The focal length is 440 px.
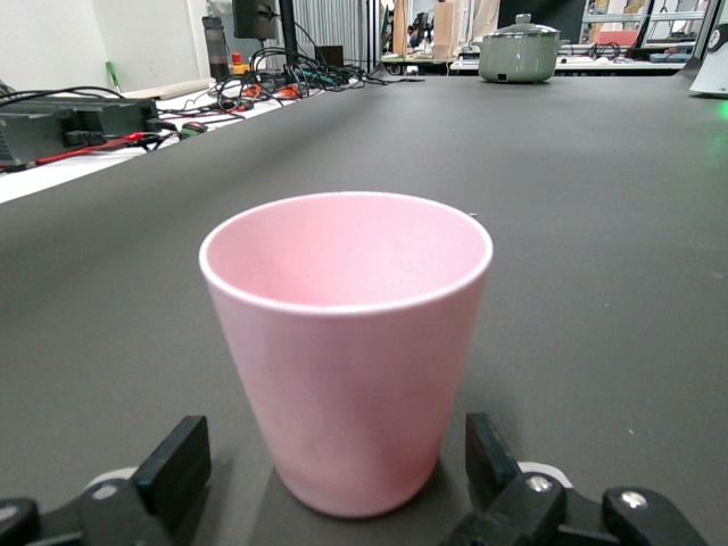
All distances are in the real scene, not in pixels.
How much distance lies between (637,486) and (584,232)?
0.223 metres

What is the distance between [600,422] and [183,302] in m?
0.213

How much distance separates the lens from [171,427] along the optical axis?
0.167 meters

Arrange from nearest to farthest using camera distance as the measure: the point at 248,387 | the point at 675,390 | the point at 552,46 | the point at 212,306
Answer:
1. the point at 248,387
2. the point at 675,390
3. the point at 212,306
4. the point at 552,46

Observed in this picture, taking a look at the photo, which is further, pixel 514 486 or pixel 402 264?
pixel 402 264

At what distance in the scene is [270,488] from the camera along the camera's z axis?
14.3cm

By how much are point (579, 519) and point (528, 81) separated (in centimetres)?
153.9

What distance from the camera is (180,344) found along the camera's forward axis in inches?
8.39

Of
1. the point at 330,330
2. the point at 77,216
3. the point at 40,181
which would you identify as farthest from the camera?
the point at 40,181

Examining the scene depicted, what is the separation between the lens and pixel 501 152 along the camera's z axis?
0.553 meters

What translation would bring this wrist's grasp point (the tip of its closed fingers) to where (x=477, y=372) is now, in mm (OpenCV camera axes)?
(58, -21, 28)

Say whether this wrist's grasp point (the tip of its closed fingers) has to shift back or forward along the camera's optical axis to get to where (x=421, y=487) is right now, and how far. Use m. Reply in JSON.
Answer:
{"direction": "back", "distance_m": 0.023}

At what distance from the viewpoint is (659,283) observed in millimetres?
257

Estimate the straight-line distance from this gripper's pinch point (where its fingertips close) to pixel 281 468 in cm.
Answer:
3.4

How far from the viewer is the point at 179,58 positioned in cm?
250.8

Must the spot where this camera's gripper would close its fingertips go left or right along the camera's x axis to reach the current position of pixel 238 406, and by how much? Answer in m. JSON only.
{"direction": "left", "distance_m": 0.042}

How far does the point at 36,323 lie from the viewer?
0.232 metres

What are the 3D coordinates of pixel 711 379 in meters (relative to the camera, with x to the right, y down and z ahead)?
(0.145, 0.043, 0.185)

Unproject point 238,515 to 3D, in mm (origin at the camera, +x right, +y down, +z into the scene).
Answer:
(-40, 74, 135)

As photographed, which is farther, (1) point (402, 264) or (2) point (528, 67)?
(2) point (528, 67)

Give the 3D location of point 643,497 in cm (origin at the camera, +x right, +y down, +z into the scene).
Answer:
(6.0, 4.8, 9.6)

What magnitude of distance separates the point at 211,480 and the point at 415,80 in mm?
1649

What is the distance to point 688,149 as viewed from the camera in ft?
1.814

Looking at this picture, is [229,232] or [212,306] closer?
[229,232]

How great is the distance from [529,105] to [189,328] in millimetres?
938

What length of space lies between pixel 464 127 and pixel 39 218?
23.04 inches

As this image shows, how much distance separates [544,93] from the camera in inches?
45.15
